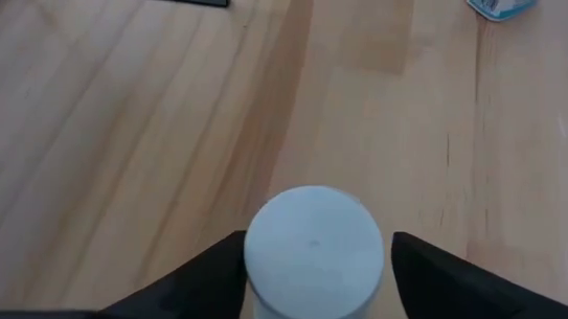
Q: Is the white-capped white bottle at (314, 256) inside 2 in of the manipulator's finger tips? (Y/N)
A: Y
